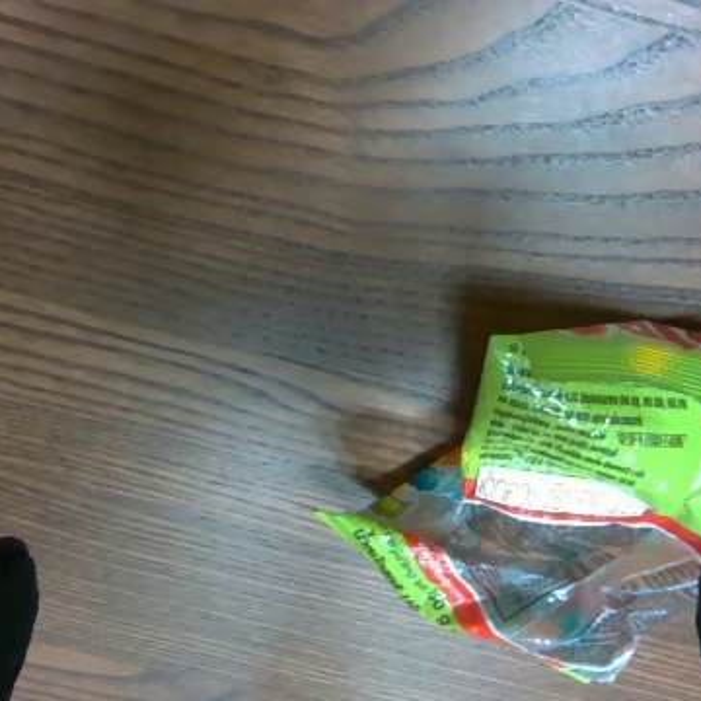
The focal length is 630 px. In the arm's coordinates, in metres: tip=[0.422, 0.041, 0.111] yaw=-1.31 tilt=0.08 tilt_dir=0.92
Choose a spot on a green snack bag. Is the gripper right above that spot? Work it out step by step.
Green snack bag: pixel (620, 485)
Going straight down, the gripper lands at: (376, 315)
Gap right in the image ≈ 0.067 m
Gap up in the image ≈ -0.029 m
Image right, in the arm's axes = (cos(yaw), sin(yaw)) = (cos(-1.31), sin(-1.31)) = (0.258, -0.966)
Image up, in the arm's axes = (-sin(yaw), cos(yaw)) = (0.966, 0.258)
Move = gap right · image right + gap up · image up = 0.067 · (0.258, -0.966) + (-0.029) · (0.966, 0.258) = (-0.011, -0.072) m
Goal = tip + move = (0.422, 0.041) + (-0.011, -0.072) = (0.411, -0.031) m
Length of the move = √((-0.011)² + (-0.072)²) = 0.073 m
Lined up (within 0.02 m)? 0.073 ≥ 0.02, so no
